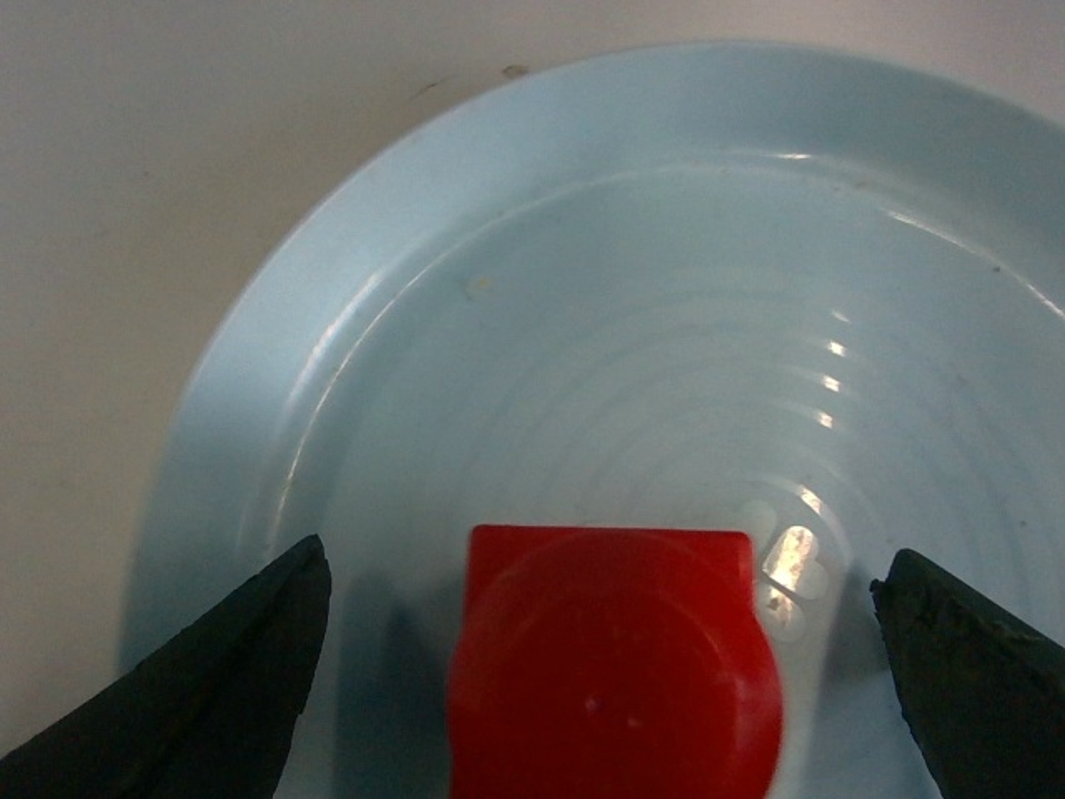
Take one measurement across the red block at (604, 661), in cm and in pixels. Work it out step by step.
Actual size ≈ 3.6 cm
Edge pixels: (453, 661), (774, 661)
Size in pixels = 774 − 453 = 321 px
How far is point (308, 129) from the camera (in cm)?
14.5
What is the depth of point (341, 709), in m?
0.102
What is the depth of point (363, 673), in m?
0.104
